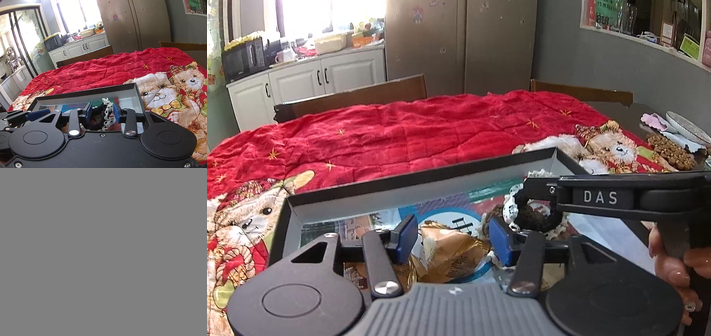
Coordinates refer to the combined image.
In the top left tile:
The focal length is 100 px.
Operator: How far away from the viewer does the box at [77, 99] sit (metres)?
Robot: 0.24 m
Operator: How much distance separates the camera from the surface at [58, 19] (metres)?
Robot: 1.74 m
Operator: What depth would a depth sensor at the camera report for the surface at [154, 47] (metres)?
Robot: 1.12 m
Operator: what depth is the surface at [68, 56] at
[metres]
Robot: 1.82 m
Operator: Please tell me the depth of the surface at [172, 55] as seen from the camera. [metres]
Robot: 0.33 m
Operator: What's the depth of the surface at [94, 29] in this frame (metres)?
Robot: 1.66 m
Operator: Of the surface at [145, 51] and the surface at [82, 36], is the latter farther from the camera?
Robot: Yes
